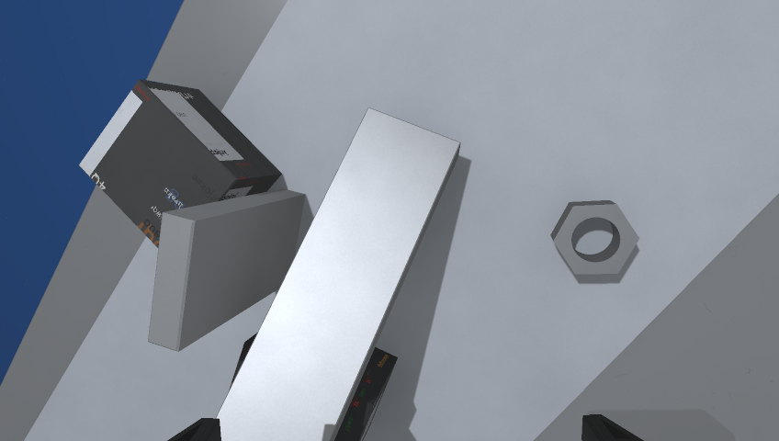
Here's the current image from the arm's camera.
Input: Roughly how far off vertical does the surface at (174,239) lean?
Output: 90 deg.
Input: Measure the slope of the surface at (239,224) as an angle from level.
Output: 90 deg.
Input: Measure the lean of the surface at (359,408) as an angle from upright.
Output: 90 deg.
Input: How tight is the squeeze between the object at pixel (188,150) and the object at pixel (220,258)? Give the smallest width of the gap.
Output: 6 mm.
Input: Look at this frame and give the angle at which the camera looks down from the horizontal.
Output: 74 deg.
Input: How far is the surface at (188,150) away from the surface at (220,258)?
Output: 63 mm.
